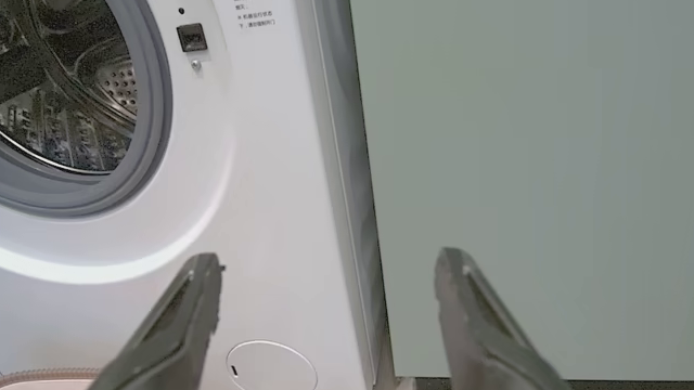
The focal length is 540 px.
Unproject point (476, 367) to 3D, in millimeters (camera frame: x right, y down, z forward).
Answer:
(20, 27, 83)

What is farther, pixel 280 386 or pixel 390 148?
pixel 280 386

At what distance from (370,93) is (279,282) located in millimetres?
227

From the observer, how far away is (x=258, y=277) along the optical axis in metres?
0.549

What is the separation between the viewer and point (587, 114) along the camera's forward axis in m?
0.421

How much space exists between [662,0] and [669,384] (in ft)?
1.381

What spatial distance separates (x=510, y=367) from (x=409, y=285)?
46.2cm

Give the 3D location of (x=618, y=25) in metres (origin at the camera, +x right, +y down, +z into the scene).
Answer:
(0.194, -0.121, 0.384)

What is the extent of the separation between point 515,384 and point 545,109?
15.03 inches

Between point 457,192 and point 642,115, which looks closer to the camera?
point 642,115

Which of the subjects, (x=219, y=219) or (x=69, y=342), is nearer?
(x=219, y=219)

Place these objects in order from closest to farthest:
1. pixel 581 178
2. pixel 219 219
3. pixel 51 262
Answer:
pixel 581 178 → pixel 219 219 → pixel 51 262

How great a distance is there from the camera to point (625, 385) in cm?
59.9

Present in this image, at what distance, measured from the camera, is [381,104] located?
435 mm

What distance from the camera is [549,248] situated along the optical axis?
0.493 meters

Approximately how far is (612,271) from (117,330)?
54.4cm

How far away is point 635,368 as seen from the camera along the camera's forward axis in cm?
56.3

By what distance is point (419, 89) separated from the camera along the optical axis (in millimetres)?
425

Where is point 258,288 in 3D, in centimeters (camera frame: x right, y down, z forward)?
(-9.4, 10.0, 55.8)

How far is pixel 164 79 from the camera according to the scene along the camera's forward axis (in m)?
0.464

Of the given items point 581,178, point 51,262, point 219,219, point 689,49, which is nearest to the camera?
point 689,49

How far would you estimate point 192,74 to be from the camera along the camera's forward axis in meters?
0.454

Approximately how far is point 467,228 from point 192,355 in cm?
43.0
